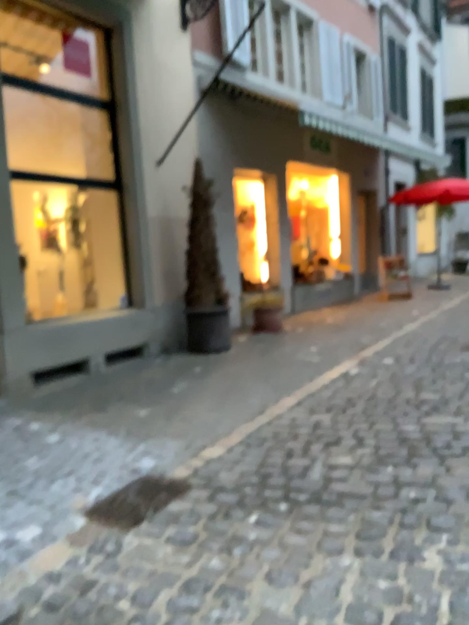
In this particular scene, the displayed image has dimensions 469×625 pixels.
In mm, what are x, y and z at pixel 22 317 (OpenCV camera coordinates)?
(-1871, 104, 4625)

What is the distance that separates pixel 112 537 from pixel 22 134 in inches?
148

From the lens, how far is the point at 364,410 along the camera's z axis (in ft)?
12.6

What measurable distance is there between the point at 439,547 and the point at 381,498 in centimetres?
47

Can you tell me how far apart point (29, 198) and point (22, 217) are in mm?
240

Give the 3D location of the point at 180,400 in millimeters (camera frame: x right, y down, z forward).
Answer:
(-441, 794, 4379)

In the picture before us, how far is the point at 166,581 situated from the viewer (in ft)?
6.91

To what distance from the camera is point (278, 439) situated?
350 cm

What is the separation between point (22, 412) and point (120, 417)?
85 centimetres

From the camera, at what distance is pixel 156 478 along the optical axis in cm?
306

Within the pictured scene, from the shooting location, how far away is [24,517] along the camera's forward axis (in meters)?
2.69

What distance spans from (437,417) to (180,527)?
1926mm

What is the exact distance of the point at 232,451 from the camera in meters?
3.37

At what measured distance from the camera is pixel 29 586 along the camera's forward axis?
2.16 meters

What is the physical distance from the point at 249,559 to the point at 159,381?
2.92 m

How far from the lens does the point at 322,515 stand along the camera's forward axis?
8.17ft

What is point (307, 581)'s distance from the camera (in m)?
2.01

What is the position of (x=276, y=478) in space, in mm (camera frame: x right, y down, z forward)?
(239, 970, 2932)
